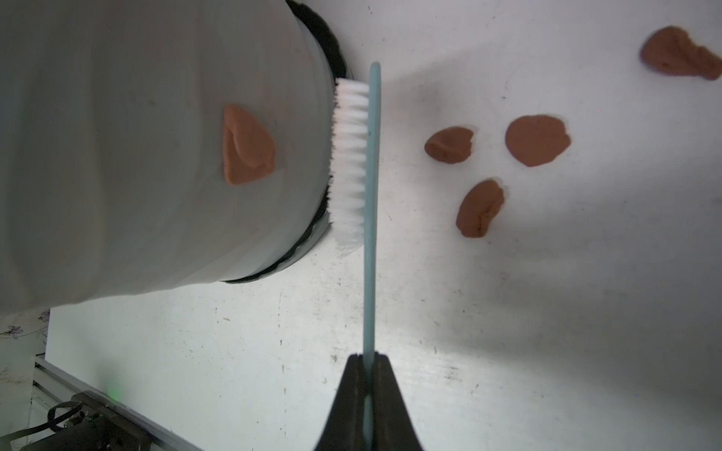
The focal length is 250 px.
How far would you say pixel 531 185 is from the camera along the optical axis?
0.137 meters

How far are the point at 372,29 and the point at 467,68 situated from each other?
7.9cm

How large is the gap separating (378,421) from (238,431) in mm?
224

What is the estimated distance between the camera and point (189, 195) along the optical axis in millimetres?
101

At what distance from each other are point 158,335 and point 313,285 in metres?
0.222

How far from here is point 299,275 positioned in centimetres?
20.1

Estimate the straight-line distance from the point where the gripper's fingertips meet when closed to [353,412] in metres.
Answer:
0.029

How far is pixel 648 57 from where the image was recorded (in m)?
0.119

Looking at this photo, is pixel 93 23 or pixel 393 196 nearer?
pixel 93 23

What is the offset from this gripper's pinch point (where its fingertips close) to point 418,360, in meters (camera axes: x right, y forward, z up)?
(0.035, 0.061, -0.028)

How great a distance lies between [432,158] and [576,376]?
0.130 meters

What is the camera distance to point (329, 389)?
0.598 ft

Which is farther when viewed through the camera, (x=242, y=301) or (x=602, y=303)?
(x=242, y=301)

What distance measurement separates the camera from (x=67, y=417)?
319mm

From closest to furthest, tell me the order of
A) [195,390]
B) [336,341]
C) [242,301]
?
[336,341]
[242,301]
[195,390]

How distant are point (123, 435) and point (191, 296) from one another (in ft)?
0.582

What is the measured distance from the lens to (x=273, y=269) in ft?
0.620

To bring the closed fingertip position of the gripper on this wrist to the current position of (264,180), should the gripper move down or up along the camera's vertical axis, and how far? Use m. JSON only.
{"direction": "up", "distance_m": 0.072}

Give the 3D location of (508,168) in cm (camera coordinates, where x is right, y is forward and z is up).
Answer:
(8.3, 14.2, 2.9)

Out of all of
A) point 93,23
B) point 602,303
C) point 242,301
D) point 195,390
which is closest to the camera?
point 93,23

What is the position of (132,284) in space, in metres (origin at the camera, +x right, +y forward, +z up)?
(-0.098, 0.108, -0.024)

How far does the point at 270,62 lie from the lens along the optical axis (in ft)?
0.420

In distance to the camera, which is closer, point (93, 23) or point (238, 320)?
point (93, 23)

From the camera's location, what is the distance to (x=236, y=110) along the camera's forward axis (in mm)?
111

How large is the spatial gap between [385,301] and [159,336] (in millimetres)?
276

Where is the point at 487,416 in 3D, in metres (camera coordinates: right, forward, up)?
(0.069, 0.138, -0.098)

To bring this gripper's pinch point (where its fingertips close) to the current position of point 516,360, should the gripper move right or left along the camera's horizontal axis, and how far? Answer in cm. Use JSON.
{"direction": "right", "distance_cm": 8.2}
